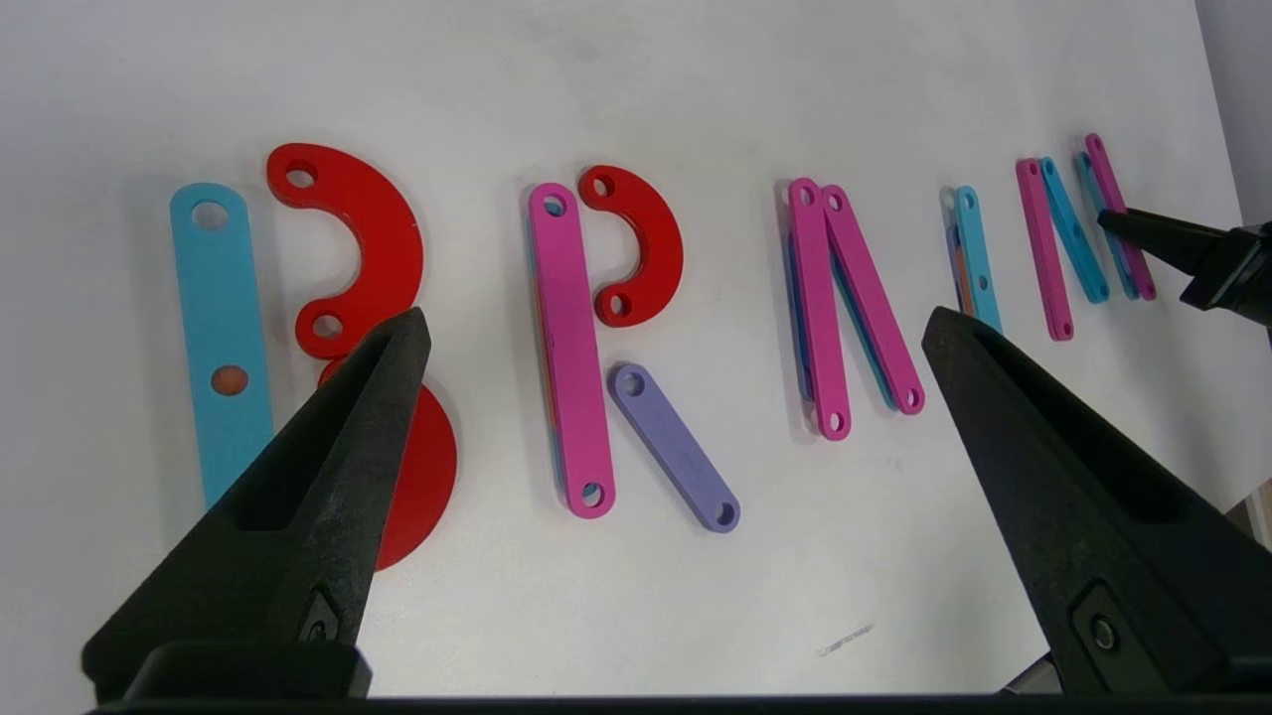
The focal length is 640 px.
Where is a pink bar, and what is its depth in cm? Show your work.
Pixel: (576, 395)
Edge pixels: (550, 184), (590, 517)
Apparent span = √((590 − 550)² + (517 − 184)²) = 335 px
Real span ≈ 13.0 cm
Distance from the camera = focal length × real span ÷ apparent span = 640 × 13.0 ÷ 335 = 24.8 cm
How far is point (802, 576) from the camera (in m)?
0.305
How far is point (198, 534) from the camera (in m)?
0.072
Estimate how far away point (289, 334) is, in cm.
21.1
